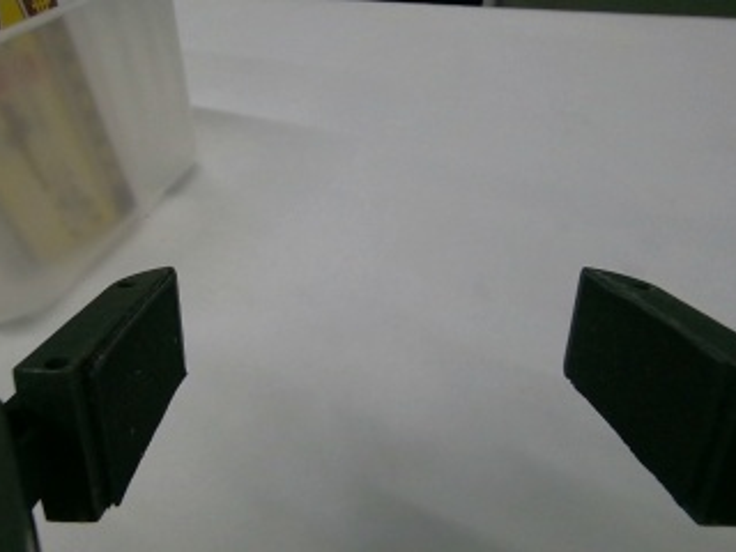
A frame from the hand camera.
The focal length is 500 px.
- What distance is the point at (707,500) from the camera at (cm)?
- 7.2 cm
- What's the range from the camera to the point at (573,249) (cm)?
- 20.0 cm
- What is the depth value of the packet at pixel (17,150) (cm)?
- 14.1 cm
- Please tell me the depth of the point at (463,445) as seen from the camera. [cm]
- 14.3 cm
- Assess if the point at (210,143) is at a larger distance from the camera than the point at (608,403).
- Yes
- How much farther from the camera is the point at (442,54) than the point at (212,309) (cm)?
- 15.8 cm
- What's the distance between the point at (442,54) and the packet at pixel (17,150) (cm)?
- 27.2 cm
